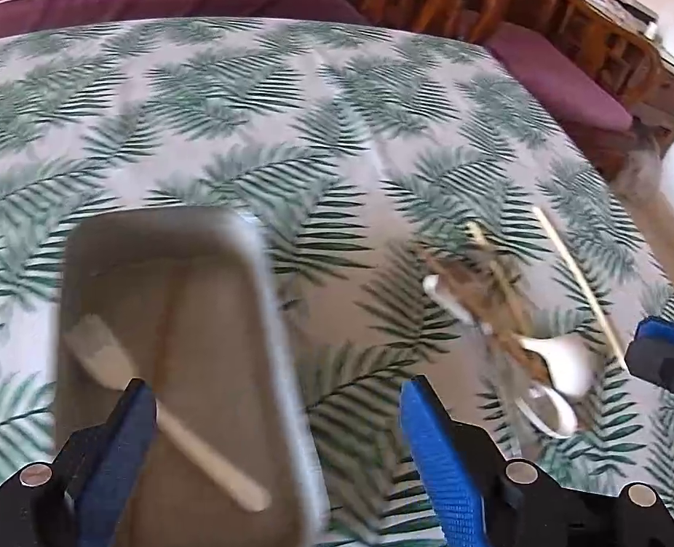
Query: In this image, which is closer: the cream plastic fork at x=212, y=465 or the point at x=318, y=12? Tell me briefly.
Result: Going with the cream plastic fork at x=212, y=465.
Query: Could you estimate how far the point at x=245, y=67 is from the camera? Answer in a sentence.
Result: Its depth is about 48.6 cm.
Query: If I drew a straight line from the grey rectangular tray at x=280, y=357 to the cream plastic fork at x=212, y=465, how long would it be? Answer in a sentence.
Result: They're about 7.3 cm apart.
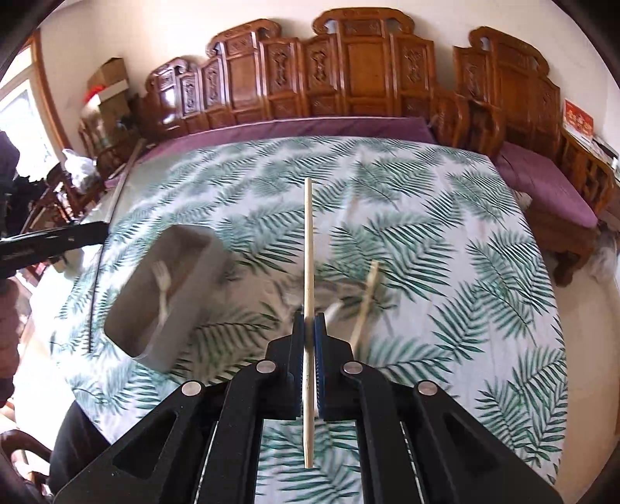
Query: In this image, which is closer: the point at x=194, y=279 or the point at x=159, y=219? Tell me briefly.
Result: Going with the point at x=194, y=279.
Query: Could you estimate how far the point at x=267, y=245 is from the camera? Answer in a sentence.
Result: Its depth is about 35.4 cm.
Query: If I drew a straight line from the point at x=279, y=71 to the point at x=258, y=391, how long would it be? Answer in a sentence.
Result: They're about 143.7 cm apart.
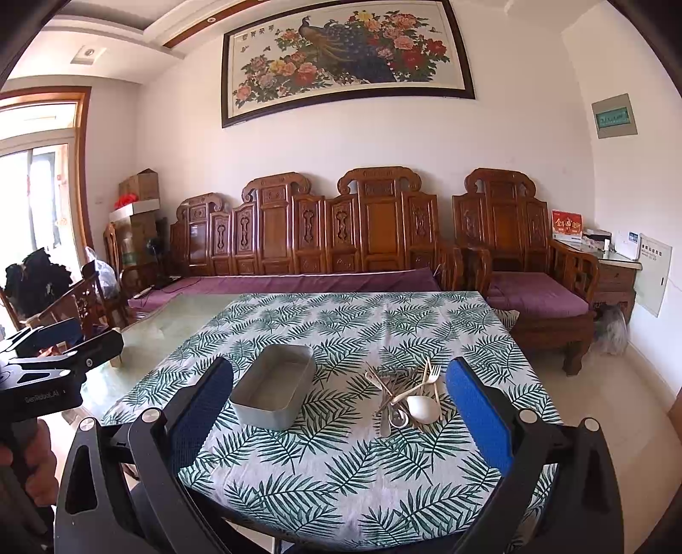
Query: In this image, which is closer: the leaf-patterned tablecloth at x=333, y=469 or the grey rectangular metal tray at x=275, y=393? Tell me briefly.
Result: Going with the leaf-patterned tablecloth.
Query: Could you estimate how far the point at x=215, y=92 is from the camera? Answer in a sentence.
Result: Its depth is about 150.8 cm.
Query: If I drew a straight line from the leaf-patterned tablecloth at x=333, y=469 to the grey rectangular metal tray at x=275, y=393, how long would it be? Answer in a sentence.
Result: They're about 22.2 cm apart.
